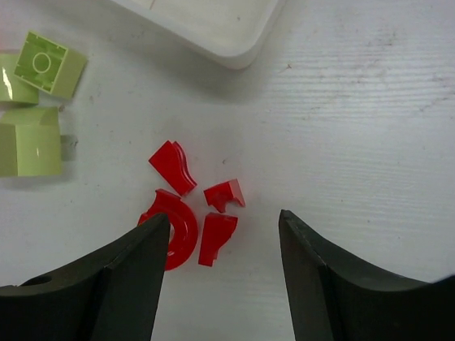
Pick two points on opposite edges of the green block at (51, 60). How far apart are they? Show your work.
Real span ≈ 3.1 cm
Opposite edges: (40, 88), (59, 45)
Apparent span = √((59 - 40)² + (88 - 45)²) = 47 px
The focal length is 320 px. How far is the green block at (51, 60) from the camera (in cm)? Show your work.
Distance = focal length · real span / apparent span = 320 · 3.1 / 47 = 21.1 cm
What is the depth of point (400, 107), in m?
0.19
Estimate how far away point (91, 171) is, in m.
0.23
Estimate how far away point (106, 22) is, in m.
0.22
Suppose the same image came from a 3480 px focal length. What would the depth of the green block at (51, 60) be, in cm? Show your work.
Distance = focal length · real span / apparent span = 3480 · 3.1 / 47 = 229.5 cm
